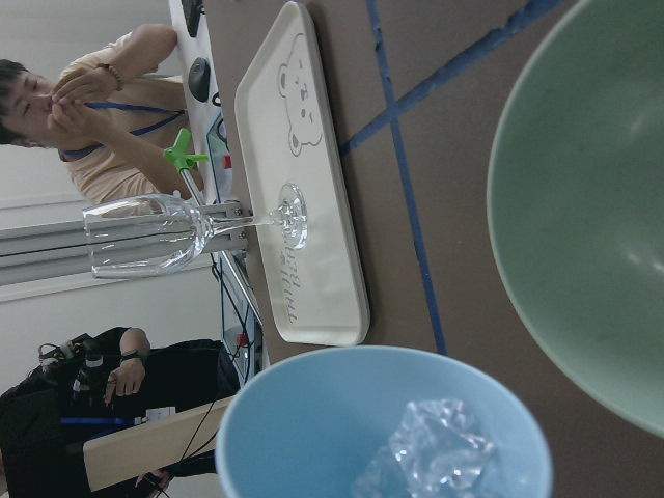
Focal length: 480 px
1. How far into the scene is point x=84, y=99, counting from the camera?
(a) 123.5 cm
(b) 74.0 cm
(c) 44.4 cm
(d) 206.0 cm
a
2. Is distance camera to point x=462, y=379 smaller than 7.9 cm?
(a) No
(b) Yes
a
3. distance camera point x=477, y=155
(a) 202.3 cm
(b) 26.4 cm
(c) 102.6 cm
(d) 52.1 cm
b
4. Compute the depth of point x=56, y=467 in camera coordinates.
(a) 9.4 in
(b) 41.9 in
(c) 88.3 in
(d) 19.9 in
b
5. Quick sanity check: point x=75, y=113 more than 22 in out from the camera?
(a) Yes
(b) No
a
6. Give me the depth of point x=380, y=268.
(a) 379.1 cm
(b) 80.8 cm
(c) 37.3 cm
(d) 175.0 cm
c
